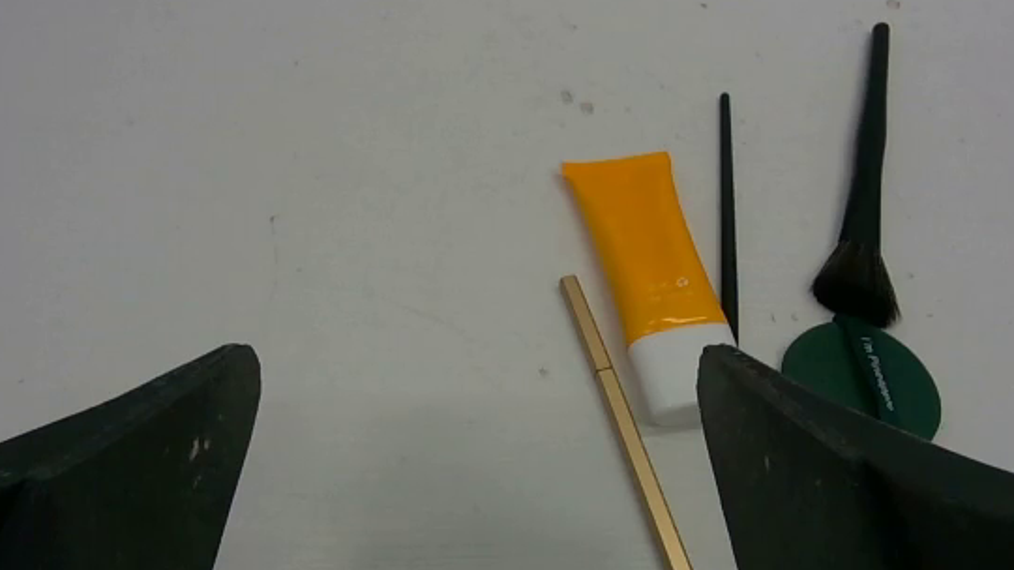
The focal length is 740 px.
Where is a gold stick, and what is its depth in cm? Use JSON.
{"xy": [649, 490], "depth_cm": 22.3}
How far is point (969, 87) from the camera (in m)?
0.333
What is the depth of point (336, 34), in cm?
35.4
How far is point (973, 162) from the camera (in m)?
0.307
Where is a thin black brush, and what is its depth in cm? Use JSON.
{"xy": [726, 218], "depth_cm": 28.5}
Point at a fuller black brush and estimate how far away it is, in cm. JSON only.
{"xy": [859, 195], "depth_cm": 28.7}
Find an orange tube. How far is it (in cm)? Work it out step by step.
Pixel: (647, 272)
Edges: (613, 296), (701, 264)
Size in pixels = √((701 − 613)² + (296 − 264)²) = 94 px
Physical size ≈ 3.4 cm
Distance = focal length × physical size / size in pixels = 740 × 3.4 / 94 = 26.8 cm
